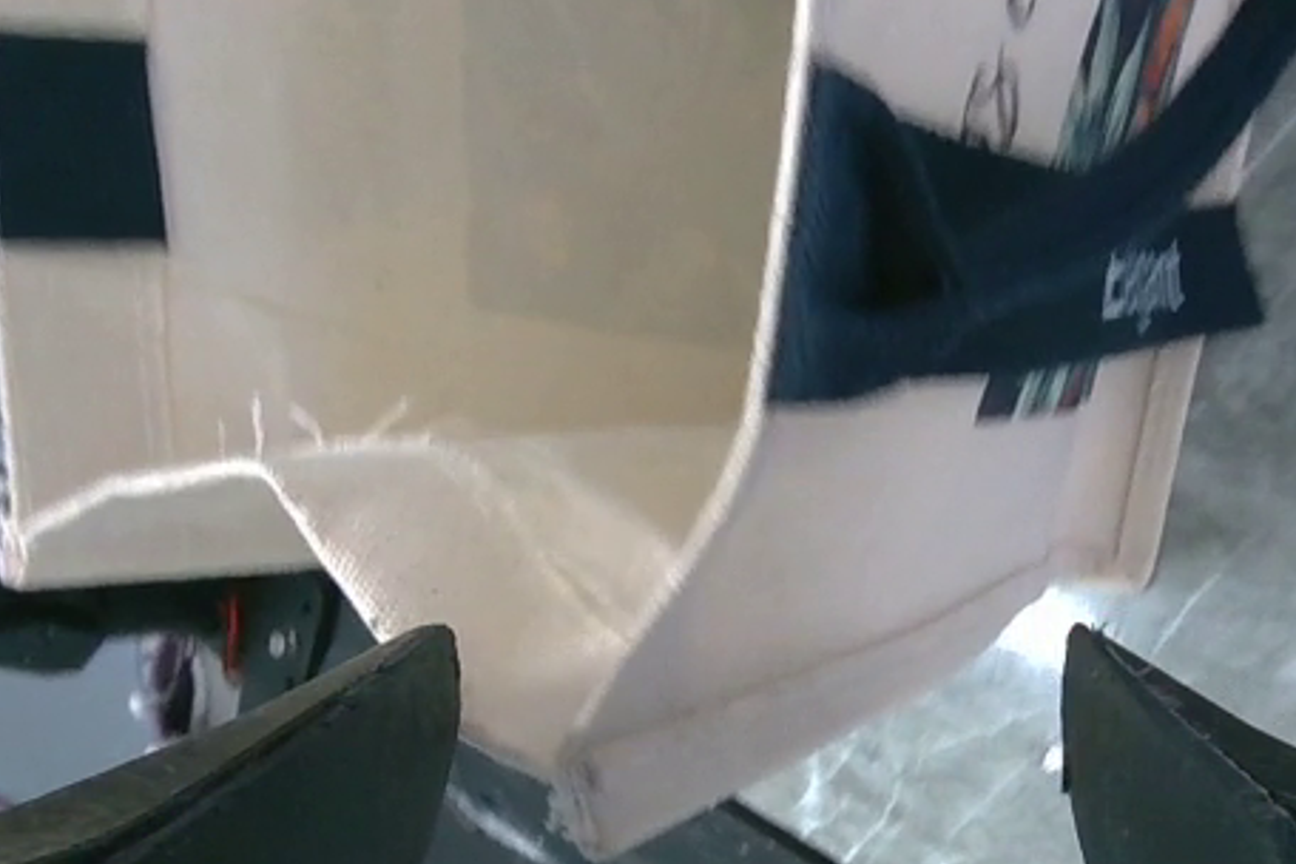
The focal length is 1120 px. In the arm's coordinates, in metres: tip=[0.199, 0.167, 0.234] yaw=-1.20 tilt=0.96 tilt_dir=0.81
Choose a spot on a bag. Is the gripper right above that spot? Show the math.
Bag: at (379, 152)
Going straight down, the gripper lands at: (1168, 551)
Error right in the picture ≈ -0.131 m
Error up in the picture ≈ 0.096 m
Picture right, in the arm's axes = (cos(yaw), sin(yaw)) = (cos(-1.20), sin(-1.20)) = (0.362, -0.932)
Picture up, in the arm's axes = (-sin(yaw), cos(yaw)) = (0.932, 0.362)
Move = error right × picture right + error up × picture up = -0.131 × (0.362, -0.932) + 0.096 × (0.932, 0.362) = (0.042, 0.157) m
Target = tip + move = (0.199, 0.167) + (0.042, 0.157) = (0.241, 0.324) m
Distance to move = √(0.042² + 0.157²) = 0.163 m
Lined up (within 0.02 m)? 0.163 ≥ 0.02, so no
